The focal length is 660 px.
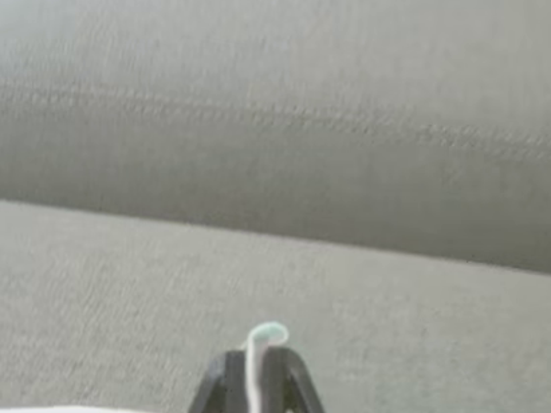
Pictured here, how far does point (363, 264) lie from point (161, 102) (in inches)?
8.57

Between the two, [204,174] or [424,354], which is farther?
[204,174]

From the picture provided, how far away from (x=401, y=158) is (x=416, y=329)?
0.21m

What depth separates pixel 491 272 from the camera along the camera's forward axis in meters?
0.30

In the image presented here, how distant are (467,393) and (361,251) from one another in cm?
10.0

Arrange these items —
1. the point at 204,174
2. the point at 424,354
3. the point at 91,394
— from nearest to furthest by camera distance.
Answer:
the point at 91,394 → the point at 424,354 → the point at 204,174

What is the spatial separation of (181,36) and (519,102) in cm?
22.8

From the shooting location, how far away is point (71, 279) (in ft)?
0.83

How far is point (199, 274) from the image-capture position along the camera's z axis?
0.26 metres

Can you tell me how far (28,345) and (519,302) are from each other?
191 millimetres

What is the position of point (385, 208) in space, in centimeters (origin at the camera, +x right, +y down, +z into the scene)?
(7.2, 0.2, 44.2)

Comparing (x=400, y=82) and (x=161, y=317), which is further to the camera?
(x=400, y=82)

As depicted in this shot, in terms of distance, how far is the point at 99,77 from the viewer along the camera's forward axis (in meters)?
0.46

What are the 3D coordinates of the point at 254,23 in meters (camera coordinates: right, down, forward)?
(-0.015, -0.125, 0.484)

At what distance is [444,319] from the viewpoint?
0.25m

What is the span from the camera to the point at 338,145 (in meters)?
0.44

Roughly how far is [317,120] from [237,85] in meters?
0.06

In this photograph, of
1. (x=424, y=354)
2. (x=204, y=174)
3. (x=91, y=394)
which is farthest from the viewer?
(x=204, y=174)

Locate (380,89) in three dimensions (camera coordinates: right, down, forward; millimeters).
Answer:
(67, -74, 446)

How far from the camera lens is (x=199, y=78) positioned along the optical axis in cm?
45.3

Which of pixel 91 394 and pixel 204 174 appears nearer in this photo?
pixel 91 394

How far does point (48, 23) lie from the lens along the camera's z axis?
19.06 inches

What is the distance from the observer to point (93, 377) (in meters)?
0.20
